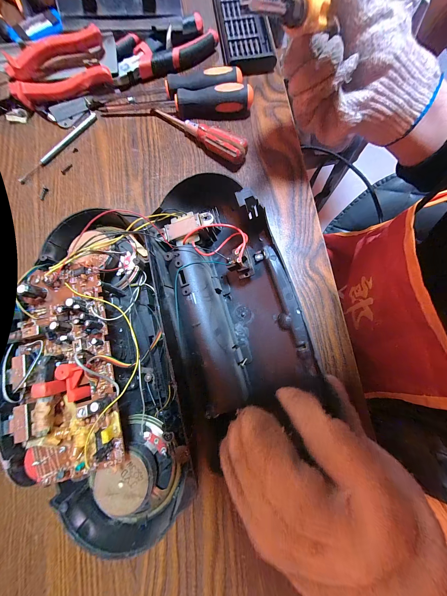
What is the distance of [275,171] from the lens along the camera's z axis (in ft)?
0.844

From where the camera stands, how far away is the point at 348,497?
107mm

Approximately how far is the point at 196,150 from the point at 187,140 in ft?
0.062

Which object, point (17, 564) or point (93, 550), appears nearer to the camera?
point (93, 550)

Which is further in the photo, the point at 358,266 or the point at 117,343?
the point at 358,266

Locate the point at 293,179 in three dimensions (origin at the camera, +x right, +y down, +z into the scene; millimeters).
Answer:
(87, -148, 255)

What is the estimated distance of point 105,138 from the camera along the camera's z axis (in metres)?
0.262

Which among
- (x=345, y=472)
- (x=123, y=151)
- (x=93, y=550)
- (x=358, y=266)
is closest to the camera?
(x=345, y=472)

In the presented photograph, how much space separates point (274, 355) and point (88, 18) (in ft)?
1.586

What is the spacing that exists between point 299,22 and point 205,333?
8.90 inches

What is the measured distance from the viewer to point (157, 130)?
10.45 inches

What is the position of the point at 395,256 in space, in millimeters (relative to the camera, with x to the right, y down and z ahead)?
(170, -41, 203)

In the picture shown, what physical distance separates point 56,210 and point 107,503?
29.1 centimetres

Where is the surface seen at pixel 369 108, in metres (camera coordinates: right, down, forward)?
(0.132, -0.171, 0.185)

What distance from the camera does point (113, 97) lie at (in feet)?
0.878

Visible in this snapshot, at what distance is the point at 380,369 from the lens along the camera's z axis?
243 mm

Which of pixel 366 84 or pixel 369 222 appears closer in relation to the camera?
pixel 366 84

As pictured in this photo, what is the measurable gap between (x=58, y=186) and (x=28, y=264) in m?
0.100

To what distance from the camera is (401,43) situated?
0.160m

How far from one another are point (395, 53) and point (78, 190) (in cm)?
33.1

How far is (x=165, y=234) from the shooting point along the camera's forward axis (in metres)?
0.202

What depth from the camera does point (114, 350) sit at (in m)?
0.176

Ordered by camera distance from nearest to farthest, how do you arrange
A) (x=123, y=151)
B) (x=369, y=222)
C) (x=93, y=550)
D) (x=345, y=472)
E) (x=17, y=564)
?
(x=345, y=472), (x=93, y=550), (x=17, y=564), (x=123, y=151), (x=369, y=222)
